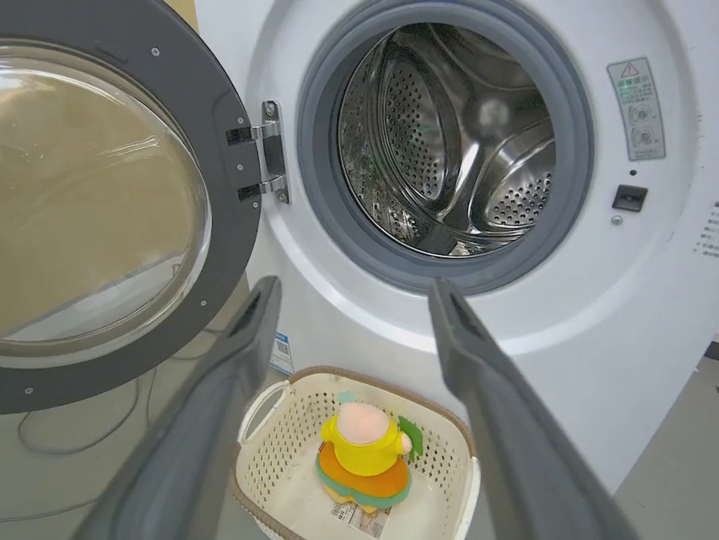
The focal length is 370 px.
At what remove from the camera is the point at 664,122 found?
0.953ft

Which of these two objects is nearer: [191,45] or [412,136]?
[191,45]

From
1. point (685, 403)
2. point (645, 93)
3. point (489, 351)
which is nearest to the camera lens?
point (489, 351)

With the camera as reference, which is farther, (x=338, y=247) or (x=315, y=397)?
(x=315, y=397)

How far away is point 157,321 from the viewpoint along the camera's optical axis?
42.5 centimetres

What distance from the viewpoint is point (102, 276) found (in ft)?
1.24

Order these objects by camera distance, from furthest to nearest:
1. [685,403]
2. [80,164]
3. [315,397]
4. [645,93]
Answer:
[685,403] → [315,397] → [80,164] → [645,93]

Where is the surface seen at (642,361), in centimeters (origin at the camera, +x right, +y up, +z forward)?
(28.5, -9.2, 37.0)

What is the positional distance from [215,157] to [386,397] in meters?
0.42

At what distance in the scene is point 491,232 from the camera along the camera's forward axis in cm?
80.0

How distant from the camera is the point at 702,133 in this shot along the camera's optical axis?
268 millimetres

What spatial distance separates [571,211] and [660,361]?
17.2cm

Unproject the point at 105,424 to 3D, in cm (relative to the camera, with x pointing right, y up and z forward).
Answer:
(-50.6, -30.9, 70.6)

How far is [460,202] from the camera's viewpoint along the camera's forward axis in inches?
32.01

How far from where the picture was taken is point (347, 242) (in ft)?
1.73

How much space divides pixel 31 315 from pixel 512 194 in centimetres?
77.8

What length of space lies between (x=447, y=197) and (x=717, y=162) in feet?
1.85

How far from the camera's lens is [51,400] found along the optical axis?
40.7cm

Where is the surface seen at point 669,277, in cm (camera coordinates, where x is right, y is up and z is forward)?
(27.3, -0.7, 32.3)

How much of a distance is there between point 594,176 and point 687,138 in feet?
0.23

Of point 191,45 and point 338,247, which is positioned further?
point 338,247

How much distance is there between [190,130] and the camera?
0.41m

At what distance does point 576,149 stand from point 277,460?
579 mm
